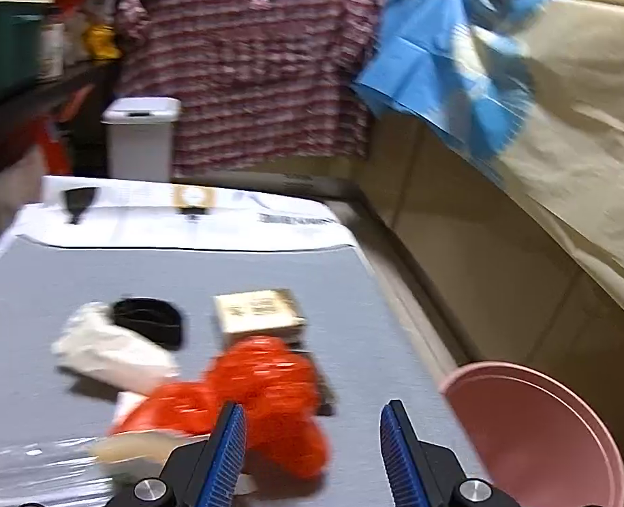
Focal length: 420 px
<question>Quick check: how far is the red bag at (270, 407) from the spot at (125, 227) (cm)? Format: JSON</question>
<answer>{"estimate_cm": 37.6}</answer>
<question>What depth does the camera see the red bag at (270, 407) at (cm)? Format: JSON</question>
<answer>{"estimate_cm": 21.7}</answer>
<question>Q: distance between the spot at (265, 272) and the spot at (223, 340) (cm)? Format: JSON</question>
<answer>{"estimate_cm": 12.7}</answer>
